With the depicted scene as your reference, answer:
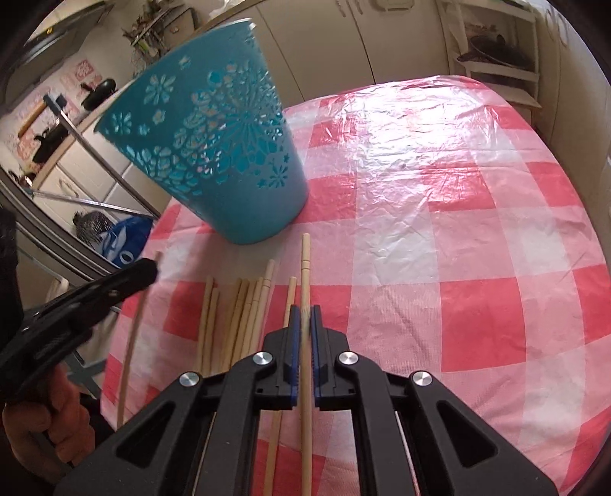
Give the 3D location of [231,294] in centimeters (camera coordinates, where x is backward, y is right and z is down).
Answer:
(-18.2, -6.0, 3.2)

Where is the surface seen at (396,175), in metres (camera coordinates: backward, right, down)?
(-0.182, 0.078, -0.069)

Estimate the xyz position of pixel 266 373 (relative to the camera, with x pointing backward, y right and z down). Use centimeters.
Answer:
(-7.4, -1.4, 4.1)

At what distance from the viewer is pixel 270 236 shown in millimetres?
195

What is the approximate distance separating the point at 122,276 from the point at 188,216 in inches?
6.41

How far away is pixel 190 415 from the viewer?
5.0 cm

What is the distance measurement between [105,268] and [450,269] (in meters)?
0.688

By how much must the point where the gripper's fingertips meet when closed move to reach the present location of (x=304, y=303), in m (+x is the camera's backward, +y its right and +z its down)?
(-0.001, -0.002, -0.009)

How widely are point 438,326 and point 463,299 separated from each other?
0.92 inches

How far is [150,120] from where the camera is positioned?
86mm

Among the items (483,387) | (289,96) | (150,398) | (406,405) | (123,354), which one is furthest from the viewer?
(289,96)

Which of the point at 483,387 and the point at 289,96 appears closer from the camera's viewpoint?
the point at 483,387

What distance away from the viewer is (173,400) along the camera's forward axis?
5.2 cm

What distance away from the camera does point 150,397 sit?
151 millimetres

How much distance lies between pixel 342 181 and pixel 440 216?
3.65 inches

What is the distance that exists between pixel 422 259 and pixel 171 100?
17.3 centimetres

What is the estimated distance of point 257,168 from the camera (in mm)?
145

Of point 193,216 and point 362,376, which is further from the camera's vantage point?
point 193,216

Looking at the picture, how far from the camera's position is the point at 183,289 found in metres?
0.205

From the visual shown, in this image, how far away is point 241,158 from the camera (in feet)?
0.438

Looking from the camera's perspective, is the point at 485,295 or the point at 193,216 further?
the point at 193,216

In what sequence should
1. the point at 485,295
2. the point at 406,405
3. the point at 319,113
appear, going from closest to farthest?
the point at 406,405 < the point at 485,295 < the point at 319,113

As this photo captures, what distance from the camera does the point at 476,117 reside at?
0.586ft

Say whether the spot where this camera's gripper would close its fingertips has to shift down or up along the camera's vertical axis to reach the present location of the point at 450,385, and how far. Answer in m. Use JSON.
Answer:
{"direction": "down", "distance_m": 0.034}

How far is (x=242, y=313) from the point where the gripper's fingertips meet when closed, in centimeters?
6.5

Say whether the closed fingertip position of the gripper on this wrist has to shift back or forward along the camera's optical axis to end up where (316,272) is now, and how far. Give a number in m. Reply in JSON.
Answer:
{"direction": "forward", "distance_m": 0.036}

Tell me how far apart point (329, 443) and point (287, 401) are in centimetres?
7.2
